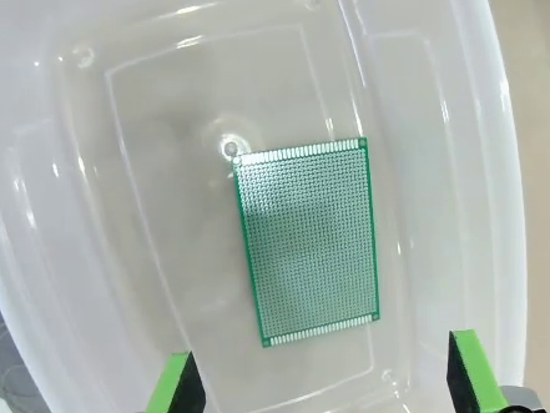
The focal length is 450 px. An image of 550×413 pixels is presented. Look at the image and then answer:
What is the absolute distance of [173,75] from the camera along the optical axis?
0.238 metres

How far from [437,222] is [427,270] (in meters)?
0.039

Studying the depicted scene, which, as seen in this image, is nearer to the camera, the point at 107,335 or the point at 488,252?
the point at 488,252

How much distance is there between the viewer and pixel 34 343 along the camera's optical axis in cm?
15.2

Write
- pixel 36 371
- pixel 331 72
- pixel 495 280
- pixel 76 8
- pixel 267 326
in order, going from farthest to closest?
pixel 267 326
pixel 331 72
pixel 76 8
pixel 495 280
pixel 36 371

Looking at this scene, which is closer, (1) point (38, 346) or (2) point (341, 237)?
(1) point (38, 346)

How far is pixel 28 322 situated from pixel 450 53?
205mm

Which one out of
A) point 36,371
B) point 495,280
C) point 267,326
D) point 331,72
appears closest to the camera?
point 36,371

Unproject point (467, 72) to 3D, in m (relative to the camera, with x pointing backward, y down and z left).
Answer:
(-0.174, -0.057, -0.081)

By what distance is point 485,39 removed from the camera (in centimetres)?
15.9

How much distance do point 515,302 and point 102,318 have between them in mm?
228

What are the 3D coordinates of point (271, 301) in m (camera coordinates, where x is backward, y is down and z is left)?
(-0.273, 0.058, 0.002)

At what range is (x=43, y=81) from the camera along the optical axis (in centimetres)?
22.3

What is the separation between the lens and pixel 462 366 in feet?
0.361

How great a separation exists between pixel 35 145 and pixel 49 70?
0.140 feet

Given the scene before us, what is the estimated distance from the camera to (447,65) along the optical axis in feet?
0.608

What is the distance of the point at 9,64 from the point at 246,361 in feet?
0.744

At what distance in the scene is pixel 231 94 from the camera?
0.246 m

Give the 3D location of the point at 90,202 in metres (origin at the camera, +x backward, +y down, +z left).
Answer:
(-0.241, -0.003, 0.104)

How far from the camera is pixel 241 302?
270 millimetres

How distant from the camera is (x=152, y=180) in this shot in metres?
0.246

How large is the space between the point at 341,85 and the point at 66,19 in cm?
16.2
